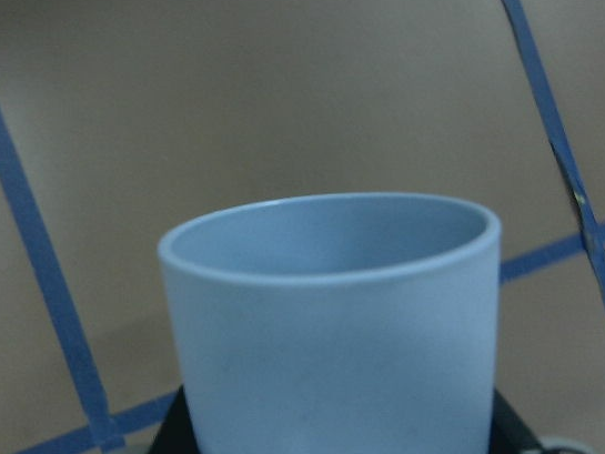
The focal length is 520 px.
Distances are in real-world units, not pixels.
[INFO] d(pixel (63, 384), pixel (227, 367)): 12.4 centimetres
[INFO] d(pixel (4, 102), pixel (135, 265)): 8.5 centimetres
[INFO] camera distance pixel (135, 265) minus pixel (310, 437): 9.6 centimetres
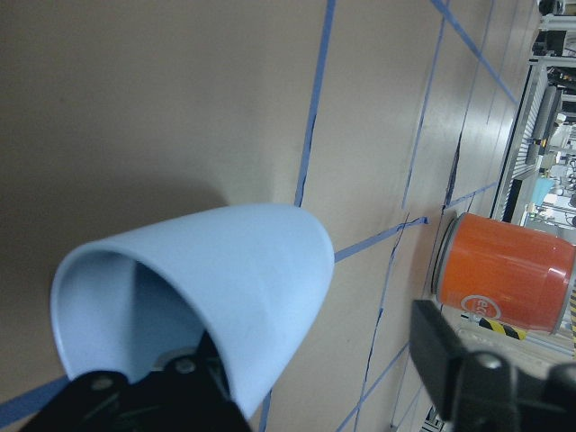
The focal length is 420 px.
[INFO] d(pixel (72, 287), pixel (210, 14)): 12.3 centimetres
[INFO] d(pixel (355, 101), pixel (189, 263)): 22.7 centimetres
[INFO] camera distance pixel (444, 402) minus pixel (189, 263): -2.4 centimetres
